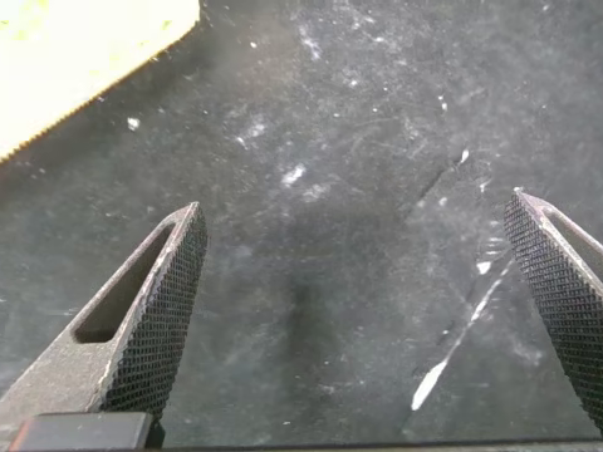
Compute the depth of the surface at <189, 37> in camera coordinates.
That's 0.241 m.
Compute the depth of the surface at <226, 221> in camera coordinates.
That's 0.205 m.
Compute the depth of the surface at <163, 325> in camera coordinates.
That's 0.093 m.
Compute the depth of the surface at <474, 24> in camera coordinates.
That's 0.267 m.
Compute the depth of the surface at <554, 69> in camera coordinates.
That's 0.261 m.
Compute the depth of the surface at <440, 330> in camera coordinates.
That's 0.195 m.
